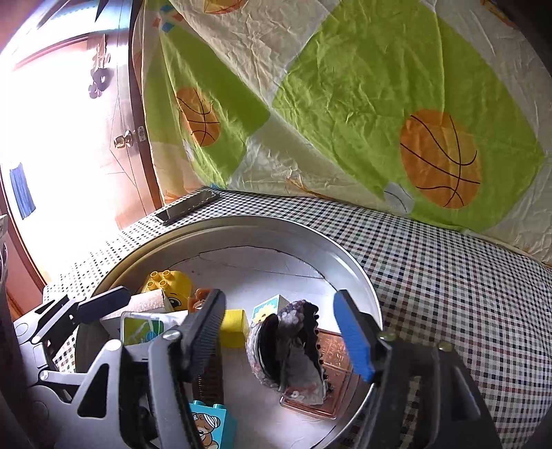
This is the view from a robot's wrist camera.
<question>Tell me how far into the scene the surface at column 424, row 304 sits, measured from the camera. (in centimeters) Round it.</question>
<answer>19 centimeters</answer>
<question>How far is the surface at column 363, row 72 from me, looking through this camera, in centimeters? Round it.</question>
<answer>23 centimeters</answer>
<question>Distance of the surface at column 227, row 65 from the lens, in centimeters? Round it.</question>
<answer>33 centimeters</answer>
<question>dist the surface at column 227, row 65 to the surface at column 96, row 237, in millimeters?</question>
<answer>1499 millimeters</answer>
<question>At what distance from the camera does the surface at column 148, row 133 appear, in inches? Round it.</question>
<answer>19 inches</answer>
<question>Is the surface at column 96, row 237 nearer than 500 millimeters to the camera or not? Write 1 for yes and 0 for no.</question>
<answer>0</answer>
